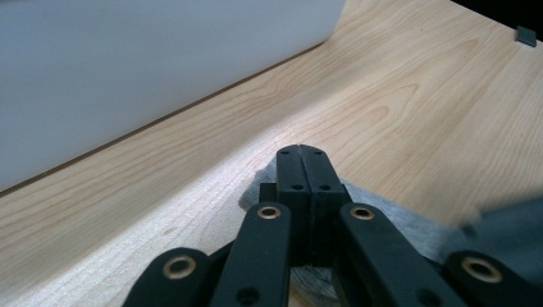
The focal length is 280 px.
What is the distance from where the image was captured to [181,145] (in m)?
0.147

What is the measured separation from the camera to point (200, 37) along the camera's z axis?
0.134 m

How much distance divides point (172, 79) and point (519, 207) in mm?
205

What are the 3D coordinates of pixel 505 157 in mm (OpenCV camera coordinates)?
(156, 3, 185)

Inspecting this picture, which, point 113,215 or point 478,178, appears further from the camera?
point 478,178

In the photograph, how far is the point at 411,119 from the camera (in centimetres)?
19.3

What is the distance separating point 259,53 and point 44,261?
14.9cm

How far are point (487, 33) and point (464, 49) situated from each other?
0.068 m

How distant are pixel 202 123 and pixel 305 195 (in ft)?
0.325

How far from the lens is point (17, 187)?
0.391 ft

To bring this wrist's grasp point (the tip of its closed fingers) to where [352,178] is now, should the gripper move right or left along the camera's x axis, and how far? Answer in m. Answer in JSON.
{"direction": "right", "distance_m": 0.035}

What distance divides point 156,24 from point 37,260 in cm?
10.2

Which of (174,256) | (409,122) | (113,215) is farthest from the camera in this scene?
(409,122)

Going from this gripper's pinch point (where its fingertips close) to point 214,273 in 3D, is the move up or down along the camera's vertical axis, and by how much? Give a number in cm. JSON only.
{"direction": "down", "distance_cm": 1.8}

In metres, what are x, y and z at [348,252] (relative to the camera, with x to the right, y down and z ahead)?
(0.018, 0.023, 0.065)

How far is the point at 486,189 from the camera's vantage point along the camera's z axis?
16.4 cm

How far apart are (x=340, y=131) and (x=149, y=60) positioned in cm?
11.3

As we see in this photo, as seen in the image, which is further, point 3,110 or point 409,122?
point 409,122

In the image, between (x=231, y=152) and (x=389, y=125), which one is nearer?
(x=231, y=152)

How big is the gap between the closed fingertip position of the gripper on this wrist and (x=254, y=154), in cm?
4.3

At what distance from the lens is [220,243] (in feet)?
0.389

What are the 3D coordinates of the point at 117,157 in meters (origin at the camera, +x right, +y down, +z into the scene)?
(-0.076, 0.002, 0.136)

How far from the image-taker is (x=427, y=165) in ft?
0.550

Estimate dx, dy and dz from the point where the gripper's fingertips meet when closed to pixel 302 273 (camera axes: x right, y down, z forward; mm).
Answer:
(1, 33, -19)

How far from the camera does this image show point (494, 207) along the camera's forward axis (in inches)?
6.10

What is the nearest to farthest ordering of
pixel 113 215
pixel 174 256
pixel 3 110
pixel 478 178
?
pixel 174 256 < pixel 3 110 < pixel 113 215 < pixel 478 178

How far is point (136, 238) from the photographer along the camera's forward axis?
0.114 m
